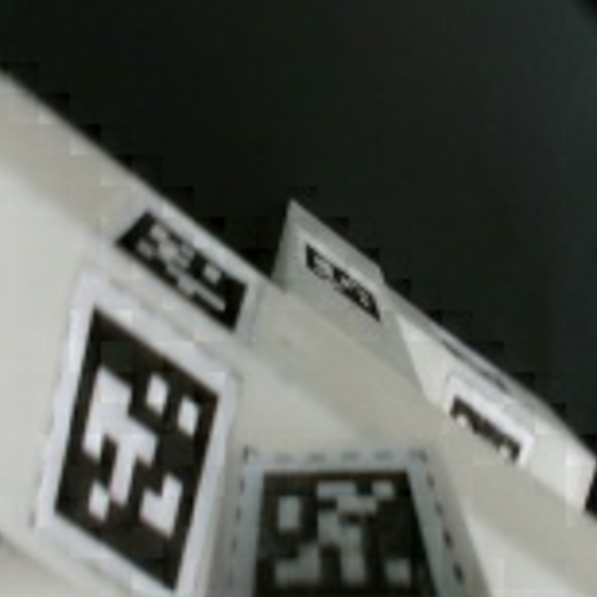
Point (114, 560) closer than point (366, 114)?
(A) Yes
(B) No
(A)
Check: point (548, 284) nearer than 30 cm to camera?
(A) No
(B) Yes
(B)
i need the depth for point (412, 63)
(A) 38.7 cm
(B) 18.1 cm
(B)
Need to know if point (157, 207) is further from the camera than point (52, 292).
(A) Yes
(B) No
(A)
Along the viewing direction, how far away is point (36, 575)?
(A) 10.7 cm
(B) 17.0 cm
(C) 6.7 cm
(A)
